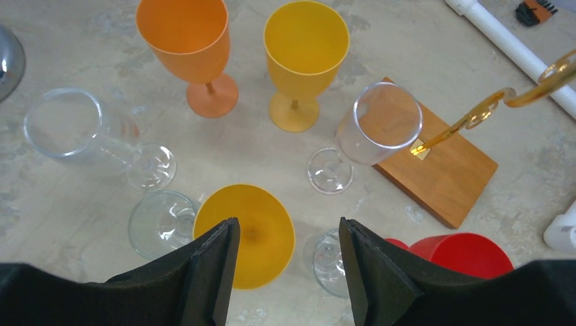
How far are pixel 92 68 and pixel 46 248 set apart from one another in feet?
0.839

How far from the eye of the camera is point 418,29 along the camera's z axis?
0.490 metres

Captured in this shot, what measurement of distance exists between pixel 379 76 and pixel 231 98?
0.765 feet

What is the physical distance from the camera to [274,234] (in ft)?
0.954

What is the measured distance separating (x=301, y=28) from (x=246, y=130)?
0.548 feet

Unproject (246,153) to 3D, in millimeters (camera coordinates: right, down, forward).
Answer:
(-67, -19, 420)

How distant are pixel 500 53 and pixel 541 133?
0.484 ft

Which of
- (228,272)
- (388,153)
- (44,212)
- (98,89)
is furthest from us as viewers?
(98,89)

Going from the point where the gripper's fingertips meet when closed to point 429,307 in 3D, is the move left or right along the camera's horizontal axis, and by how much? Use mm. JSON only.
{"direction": "right", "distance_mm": 27}

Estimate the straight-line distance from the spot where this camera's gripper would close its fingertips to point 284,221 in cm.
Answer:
10.9

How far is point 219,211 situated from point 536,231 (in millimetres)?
462

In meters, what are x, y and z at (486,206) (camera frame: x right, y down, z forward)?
(0.286, 0.059, 0.434)

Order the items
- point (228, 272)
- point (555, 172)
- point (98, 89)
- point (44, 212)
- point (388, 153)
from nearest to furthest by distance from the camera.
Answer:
point (228, 272), point (388, 153), point (44, 212), point (98, 89), point (555, 172)

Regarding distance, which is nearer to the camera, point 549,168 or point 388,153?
point 388,153

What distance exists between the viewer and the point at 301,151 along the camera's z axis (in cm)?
42.7

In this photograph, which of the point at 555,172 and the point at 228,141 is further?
the point at 555,172

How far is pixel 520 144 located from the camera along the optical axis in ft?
1.510

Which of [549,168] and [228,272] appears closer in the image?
[228,272]

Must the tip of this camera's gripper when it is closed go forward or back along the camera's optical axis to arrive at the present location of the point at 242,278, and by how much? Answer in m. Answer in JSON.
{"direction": "forward", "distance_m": 0.096}

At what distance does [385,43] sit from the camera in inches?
18.83

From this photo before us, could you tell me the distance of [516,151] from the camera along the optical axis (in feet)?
1.500

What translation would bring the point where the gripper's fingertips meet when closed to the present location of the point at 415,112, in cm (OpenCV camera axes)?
(9.4, -6.8, 7.5)

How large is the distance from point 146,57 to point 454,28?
0.503 m

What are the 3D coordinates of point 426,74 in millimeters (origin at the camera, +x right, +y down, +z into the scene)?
(215, -150, 473)

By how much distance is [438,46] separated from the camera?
1.595 feet

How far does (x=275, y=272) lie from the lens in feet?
0.782

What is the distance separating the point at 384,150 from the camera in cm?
22.1
